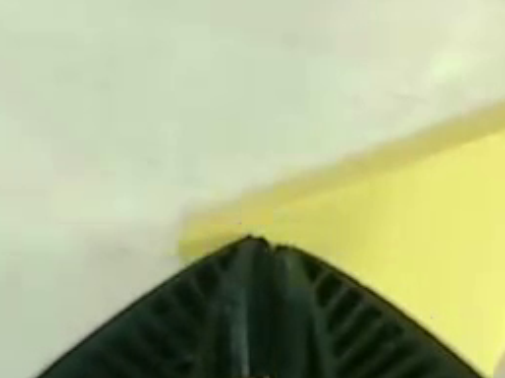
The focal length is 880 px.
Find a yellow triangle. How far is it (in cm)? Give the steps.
Position in the image: (454, 221)
Opposite edges: (415, 138), (496, 361)
Size in pixels = sqrt((496 - 415)^2 + (361 - 138)^2) = 237 px
Real size: about 3.5 cm
Distance = focal length * real size / size in pixels = 880 * 3.5 / 237 = 13.0 cm
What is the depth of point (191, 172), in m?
0.126
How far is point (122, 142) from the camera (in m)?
0.125
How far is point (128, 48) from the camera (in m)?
0.120
